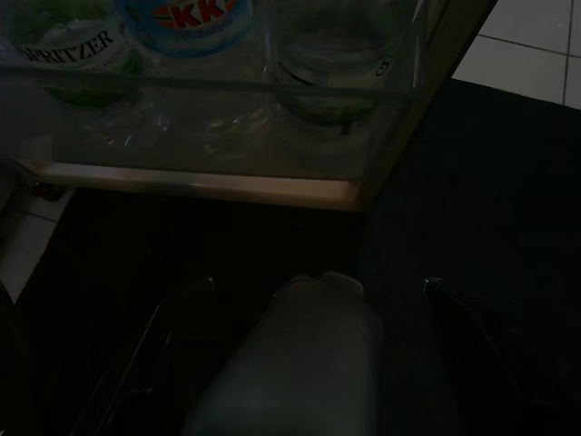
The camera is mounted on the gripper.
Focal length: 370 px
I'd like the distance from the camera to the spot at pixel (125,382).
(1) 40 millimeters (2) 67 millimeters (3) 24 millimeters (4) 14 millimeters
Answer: 2
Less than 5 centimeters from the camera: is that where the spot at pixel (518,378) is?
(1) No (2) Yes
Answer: 1
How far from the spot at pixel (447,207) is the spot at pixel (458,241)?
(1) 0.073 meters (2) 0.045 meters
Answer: 2
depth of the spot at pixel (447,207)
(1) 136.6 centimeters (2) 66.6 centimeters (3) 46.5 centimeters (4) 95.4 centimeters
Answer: 3
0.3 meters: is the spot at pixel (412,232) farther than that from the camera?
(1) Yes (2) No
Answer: 1
